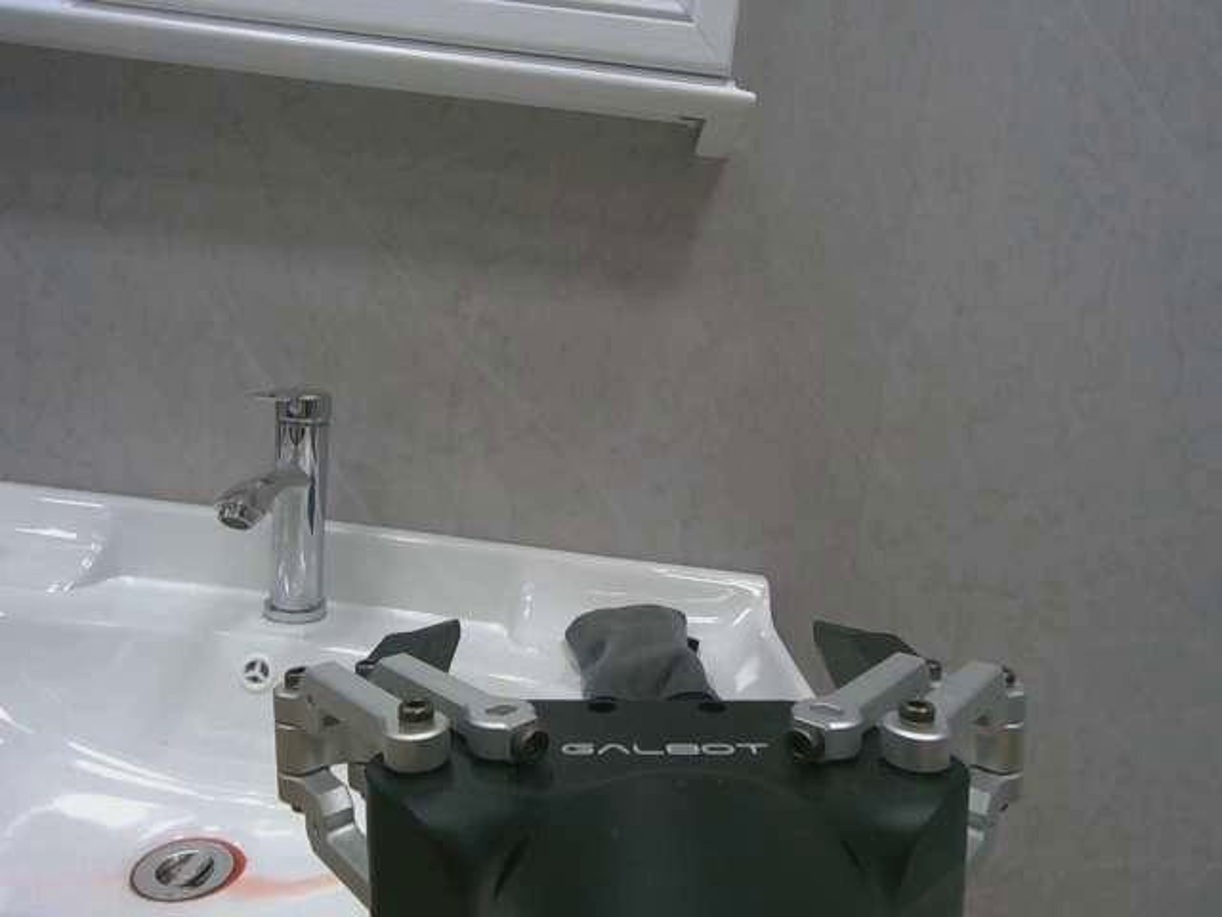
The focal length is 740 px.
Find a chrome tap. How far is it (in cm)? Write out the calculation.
Pixel: (293, 501)
Endpoints: (269, 615), (275, 394)
Size in pixels = √((275 − 269)² + (615 − 394)²) = 221 px
Real size ≈ 18.2 cm
Depth = focal length × real size / size in pixels = 740 × 18.2 / 221 = 60.9 cm
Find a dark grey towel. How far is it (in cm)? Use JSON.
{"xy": [634, 656], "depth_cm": 50.7}
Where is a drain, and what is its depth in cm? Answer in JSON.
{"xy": [184, 870], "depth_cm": 48.2}
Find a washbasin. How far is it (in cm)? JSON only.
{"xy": [115, 633], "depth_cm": 56.1}
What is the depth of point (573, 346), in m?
0.650
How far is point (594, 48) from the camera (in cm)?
51.9
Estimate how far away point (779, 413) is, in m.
0.658
